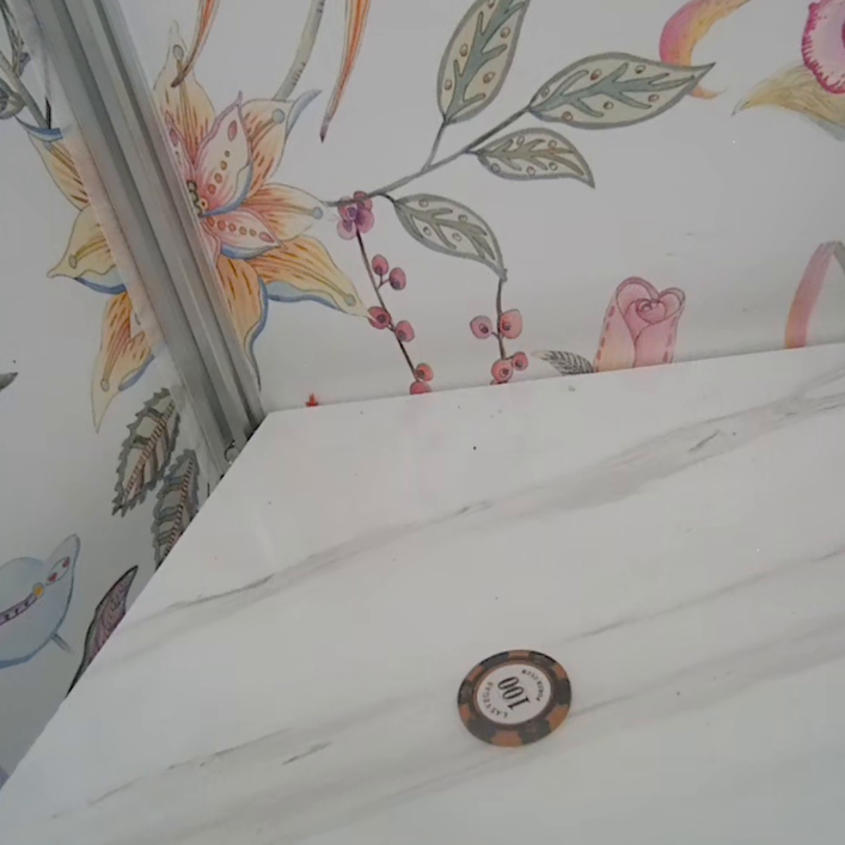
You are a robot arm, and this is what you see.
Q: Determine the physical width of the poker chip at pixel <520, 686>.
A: 0.040 m
